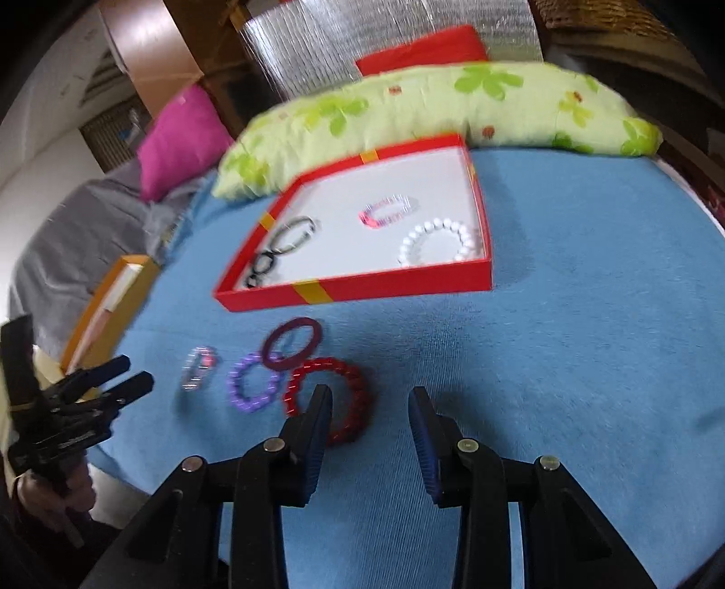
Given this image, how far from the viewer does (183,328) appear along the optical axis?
312 millimetres

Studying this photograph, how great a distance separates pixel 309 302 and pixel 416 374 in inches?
4.58

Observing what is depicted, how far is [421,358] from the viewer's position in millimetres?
173

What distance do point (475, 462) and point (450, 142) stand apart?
387 millimetres

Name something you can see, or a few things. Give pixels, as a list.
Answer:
- red bracelet (326, 364)

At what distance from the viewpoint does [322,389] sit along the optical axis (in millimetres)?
116

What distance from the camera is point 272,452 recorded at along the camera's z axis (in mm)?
73

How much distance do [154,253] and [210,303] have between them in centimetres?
50.5

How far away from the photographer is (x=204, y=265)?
0.409 meters

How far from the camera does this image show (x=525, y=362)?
14.6 centimetres

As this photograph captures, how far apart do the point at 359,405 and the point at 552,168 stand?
35.0 cm

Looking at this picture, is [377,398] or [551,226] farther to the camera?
[551,226]

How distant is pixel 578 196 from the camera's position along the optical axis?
0.212 meters

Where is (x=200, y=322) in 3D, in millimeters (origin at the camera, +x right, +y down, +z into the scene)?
(-207, 4, 302)

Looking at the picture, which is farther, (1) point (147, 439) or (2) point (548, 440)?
(1) point (147, 439)

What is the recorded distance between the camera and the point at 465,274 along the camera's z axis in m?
0.177

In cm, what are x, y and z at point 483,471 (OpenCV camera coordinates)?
(3.2, 4.2, 6.4)

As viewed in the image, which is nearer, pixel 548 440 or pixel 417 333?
pixel 548 440
